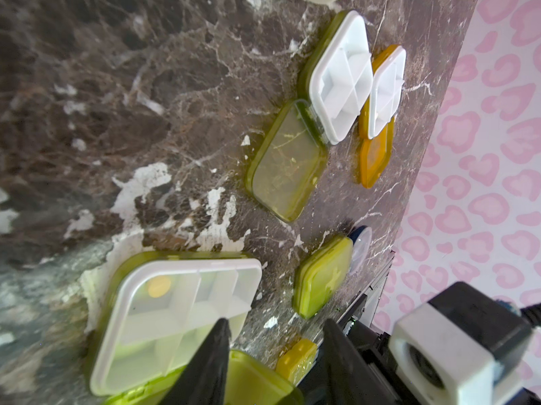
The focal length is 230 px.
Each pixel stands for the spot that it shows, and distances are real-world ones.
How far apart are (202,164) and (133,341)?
0.086 meters

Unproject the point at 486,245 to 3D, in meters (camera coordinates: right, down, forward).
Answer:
(0.543, 0.102, 0.557)

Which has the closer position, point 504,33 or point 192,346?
point 192,346

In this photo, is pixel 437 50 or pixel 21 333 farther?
pixel 437 50

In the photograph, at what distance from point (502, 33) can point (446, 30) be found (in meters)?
0.251

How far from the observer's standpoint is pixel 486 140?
0.516m

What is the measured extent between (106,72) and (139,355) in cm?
12.0

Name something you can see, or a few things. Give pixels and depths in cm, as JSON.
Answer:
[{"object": "lime-lidded white tray", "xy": [340, 76], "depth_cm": 15.5}, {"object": "amber-lidded white tray", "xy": [385, 90], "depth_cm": 21.5}]

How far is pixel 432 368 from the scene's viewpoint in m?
0.096

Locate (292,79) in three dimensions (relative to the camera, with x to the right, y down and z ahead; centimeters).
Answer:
(1.5, -7.6, 15.0)

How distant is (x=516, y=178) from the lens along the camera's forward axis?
0.496 metres

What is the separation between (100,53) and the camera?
8.0 cm

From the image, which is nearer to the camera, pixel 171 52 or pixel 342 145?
pixel 171 52

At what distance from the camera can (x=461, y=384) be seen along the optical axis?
8.2 cm

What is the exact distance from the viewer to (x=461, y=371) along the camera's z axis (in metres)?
0.085

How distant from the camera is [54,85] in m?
0.075

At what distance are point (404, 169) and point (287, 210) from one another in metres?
0.366

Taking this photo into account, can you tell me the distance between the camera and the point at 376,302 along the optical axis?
72.2 cm
